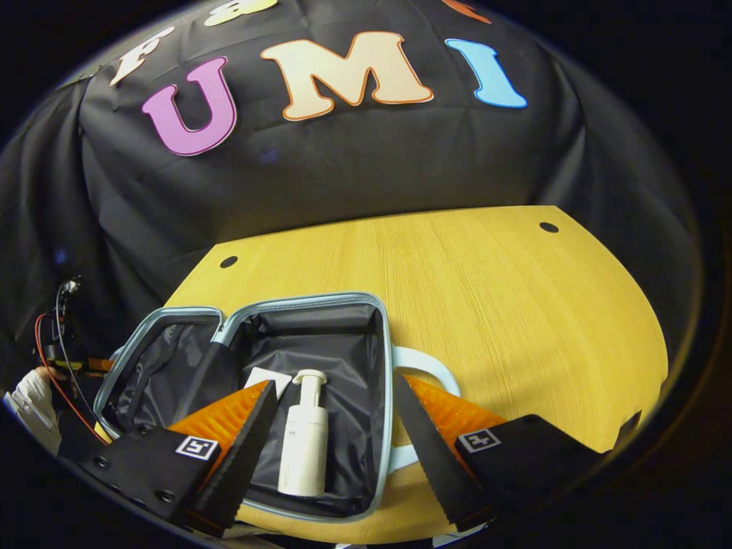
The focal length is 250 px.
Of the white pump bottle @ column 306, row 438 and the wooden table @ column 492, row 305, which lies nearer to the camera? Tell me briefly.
The nearer one is the white pump bottle.

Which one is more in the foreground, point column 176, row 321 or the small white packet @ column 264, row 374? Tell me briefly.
The small white packet @ column 264, row 374 sits closer.

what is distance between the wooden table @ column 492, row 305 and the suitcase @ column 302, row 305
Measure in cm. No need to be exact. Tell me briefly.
About 30 cm.

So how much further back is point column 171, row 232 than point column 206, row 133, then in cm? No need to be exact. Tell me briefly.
About 19 cm further away.

